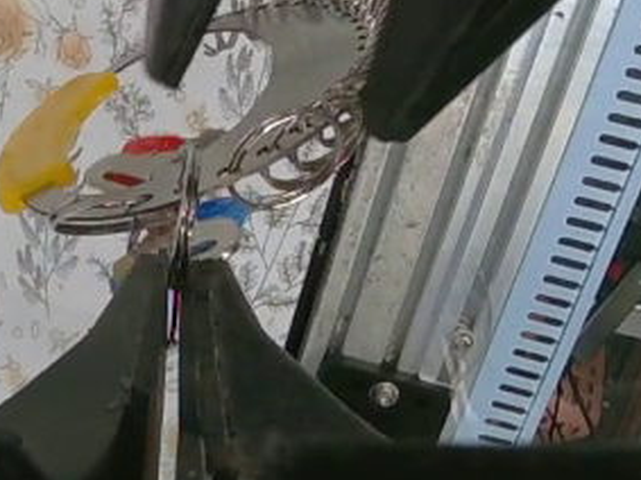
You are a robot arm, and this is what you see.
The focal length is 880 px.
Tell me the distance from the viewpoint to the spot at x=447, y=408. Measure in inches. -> That's 19.1 in.
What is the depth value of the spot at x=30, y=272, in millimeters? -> Its depth is about 469 mm.
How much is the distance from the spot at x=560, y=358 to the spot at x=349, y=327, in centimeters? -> approx 10.8 cm
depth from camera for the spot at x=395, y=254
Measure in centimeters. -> Somewhere near 46.0 cm.
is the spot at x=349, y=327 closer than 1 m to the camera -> Yes.
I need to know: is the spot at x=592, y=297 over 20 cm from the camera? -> Yes.
